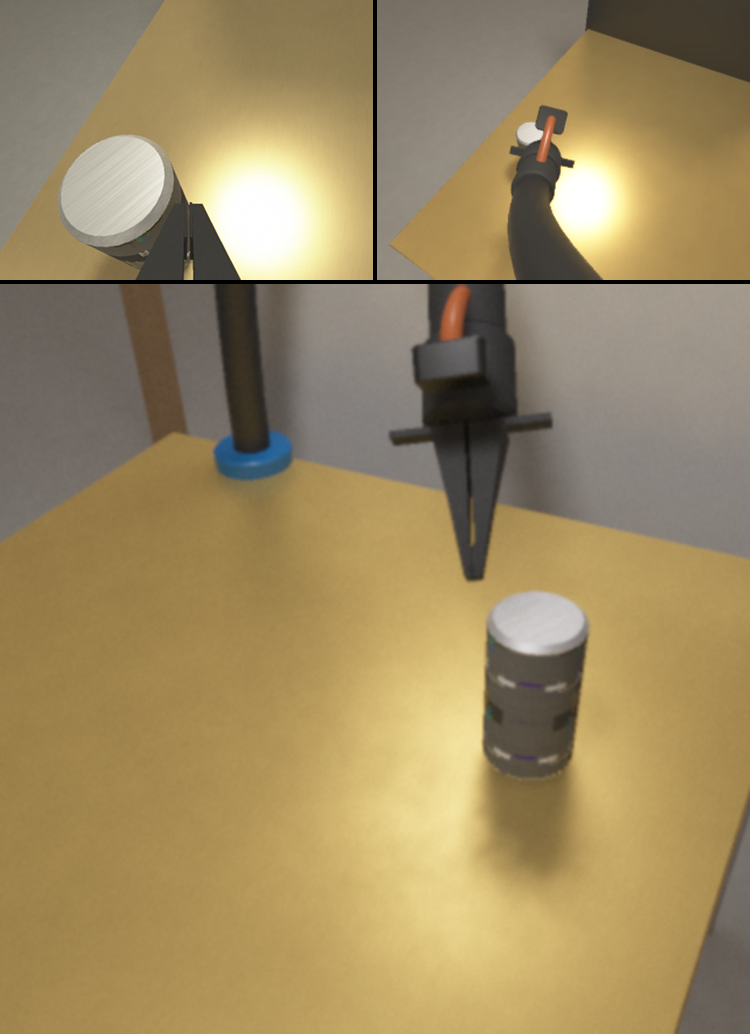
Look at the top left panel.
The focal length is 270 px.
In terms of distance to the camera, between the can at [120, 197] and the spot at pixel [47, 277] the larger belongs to the spot at pixel [47, 277].
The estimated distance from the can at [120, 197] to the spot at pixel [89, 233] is 2 cm.
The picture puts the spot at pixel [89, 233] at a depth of 13 cm.
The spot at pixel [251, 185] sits 26 cm from the camera.
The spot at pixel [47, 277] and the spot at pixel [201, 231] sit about 22 cm from each other.
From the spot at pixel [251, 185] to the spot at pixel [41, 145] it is 140 cm.
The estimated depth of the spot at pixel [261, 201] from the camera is 25 cm.
